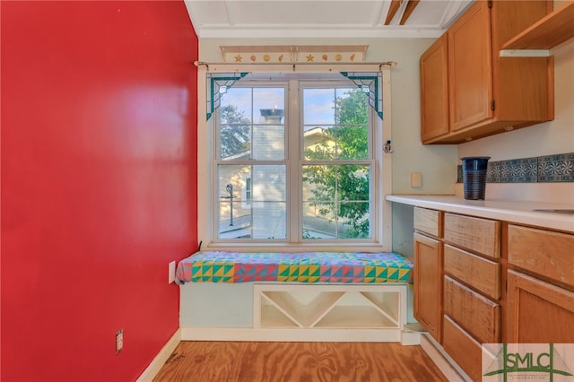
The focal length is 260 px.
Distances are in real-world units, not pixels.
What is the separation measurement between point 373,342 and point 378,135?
1.61 meters

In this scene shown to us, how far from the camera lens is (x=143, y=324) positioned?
1397 mm

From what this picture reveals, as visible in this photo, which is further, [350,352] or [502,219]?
[350,352]

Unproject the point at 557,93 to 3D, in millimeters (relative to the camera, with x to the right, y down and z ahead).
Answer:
(1426, -513, 1365)

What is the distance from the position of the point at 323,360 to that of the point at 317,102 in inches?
77.9

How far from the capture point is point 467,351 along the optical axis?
122 cm

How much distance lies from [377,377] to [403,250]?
99 cm

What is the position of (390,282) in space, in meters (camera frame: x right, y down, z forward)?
(0.72, 0.63, 1.80)

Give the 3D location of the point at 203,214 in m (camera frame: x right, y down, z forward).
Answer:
(-0.71, 0.20, 2.18)

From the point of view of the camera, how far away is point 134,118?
130 cm

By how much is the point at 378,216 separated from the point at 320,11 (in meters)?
1.72

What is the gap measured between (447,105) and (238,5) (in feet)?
5.59

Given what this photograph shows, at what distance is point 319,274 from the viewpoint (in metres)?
1.79

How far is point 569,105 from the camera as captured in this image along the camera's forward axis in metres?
1.32

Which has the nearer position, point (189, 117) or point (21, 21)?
point (21, 21)

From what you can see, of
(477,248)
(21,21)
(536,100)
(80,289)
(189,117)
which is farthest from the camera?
(189,117)

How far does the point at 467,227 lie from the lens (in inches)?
48.0

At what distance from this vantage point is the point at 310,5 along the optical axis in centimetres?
199

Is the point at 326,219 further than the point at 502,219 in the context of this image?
Yes

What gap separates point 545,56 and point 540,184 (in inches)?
26.9

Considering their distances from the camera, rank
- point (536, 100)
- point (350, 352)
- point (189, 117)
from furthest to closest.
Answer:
1. point (189, 117)
2. point (350, 352)
3. point (536, 100)

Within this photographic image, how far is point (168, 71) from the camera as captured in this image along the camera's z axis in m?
1.68

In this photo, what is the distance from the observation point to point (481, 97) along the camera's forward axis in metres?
1.47
